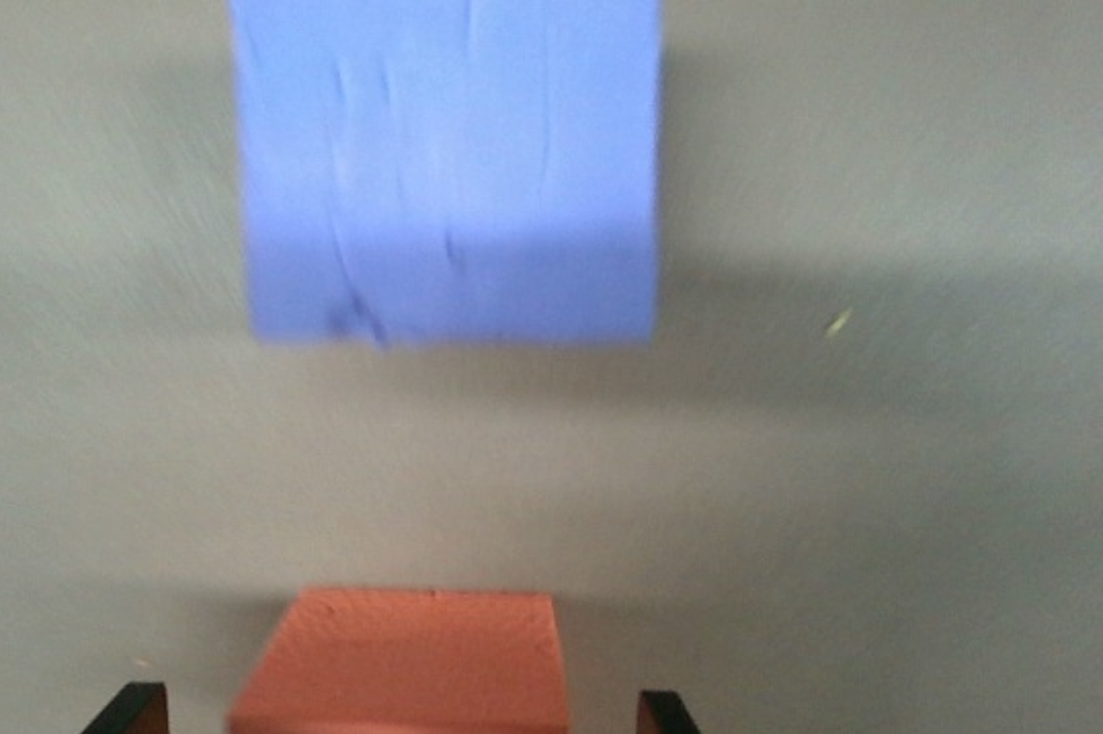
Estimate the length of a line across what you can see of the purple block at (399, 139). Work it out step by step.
Physical size ≈ 6.2 cm
Opposite edges: (238, 139), (659, 139)
Apparent size = 659 - 238 = 421 px
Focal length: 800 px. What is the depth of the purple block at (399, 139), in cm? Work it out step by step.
Distance = focal length * physical size / apparent size = 800 * 6.2 / 421 = 11.8 cm
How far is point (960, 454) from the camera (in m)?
0.180
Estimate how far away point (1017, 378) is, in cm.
17.6
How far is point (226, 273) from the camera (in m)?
0.181
